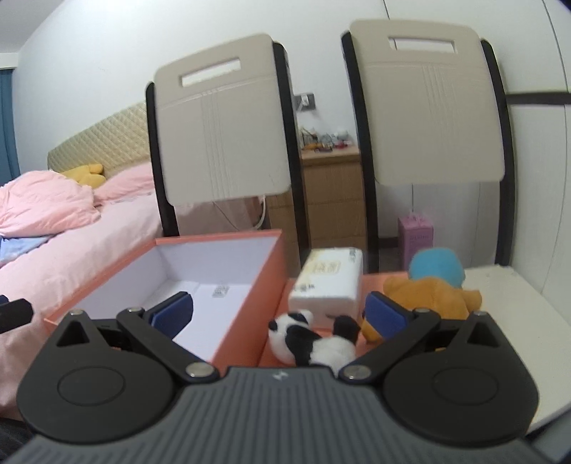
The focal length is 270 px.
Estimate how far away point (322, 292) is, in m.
0.317
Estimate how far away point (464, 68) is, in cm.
35.0
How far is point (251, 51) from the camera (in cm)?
44.6
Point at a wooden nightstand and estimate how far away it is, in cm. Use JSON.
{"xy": [332, 174], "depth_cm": 92.1}
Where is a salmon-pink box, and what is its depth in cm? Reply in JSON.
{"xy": [235, 276], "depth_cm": 54.8}
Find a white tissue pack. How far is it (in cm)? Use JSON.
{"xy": [328, 284], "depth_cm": 33.0}
